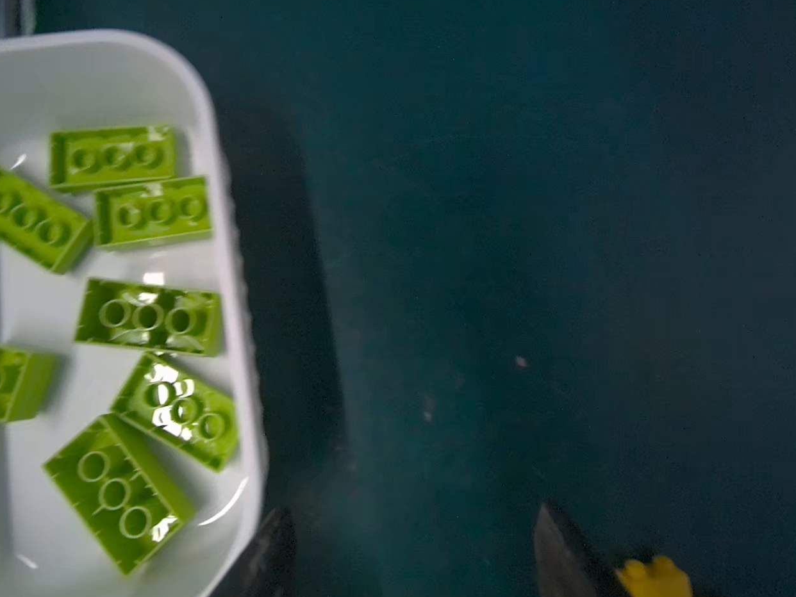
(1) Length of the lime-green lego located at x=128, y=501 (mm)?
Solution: Roughly 66 mm at its longest.
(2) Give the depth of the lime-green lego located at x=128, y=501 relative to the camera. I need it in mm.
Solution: Somewhere near 203 mm.
